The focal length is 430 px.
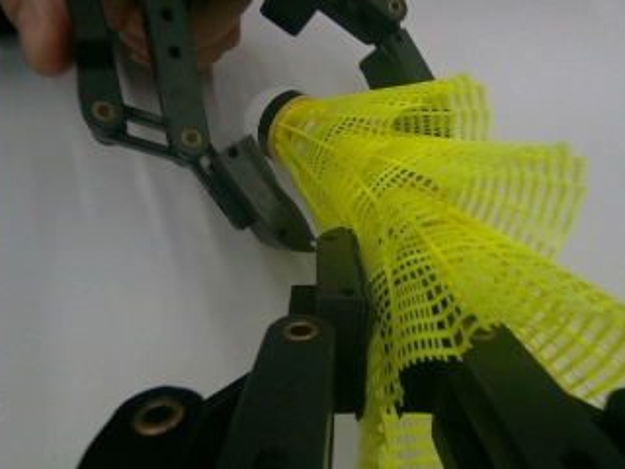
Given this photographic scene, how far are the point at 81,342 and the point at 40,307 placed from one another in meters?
0.02

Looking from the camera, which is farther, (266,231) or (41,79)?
(41,79)

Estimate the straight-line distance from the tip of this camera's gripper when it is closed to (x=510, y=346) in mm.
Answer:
51

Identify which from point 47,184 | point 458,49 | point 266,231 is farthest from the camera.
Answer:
point 458,49

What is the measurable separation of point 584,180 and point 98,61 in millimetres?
218

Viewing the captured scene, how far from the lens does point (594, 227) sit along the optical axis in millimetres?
195

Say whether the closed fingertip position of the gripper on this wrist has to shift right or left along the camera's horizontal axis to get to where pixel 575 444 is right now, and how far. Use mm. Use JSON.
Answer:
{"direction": "right", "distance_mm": 17}

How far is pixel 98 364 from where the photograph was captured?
0.478 feet

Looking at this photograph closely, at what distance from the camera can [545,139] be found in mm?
221

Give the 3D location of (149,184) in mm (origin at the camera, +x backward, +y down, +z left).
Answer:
(-183, -21, 69)

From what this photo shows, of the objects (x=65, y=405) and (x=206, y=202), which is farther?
(x=206, y=202)

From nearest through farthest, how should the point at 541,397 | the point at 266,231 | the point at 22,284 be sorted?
the point at 541,397 < the point at 266,231 < the point at 22,284

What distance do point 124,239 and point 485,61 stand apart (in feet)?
0.72

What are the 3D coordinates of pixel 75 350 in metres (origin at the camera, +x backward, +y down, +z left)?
(-0.147, 0.040, 0.081)

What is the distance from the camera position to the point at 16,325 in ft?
0.49

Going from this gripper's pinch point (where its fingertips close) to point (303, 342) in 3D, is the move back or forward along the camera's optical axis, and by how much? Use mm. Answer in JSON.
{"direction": "back", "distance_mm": 47}

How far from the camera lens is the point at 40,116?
0.20 meters

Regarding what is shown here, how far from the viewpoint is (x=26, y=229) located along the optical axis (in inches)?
6.59

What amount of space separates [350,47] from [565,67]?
136 mm

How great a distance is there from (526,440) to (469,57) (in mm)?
250

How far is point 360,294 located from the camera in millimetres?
76

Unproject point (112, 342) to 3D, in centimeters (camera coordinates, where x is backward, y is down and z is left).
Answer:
(-15.0, 3.8, 6.9)

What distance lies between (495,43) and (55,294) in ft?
0.89

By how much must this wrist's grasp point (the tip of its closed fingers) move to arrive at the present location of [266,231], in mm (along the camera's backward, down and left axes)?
(-24, -7, 28)

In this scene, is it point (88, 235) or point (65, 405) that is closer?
point (65, 405)

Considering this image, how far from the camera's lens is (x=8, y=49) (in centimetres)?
21.2

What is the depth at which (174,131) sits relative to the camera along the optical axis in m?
0.12
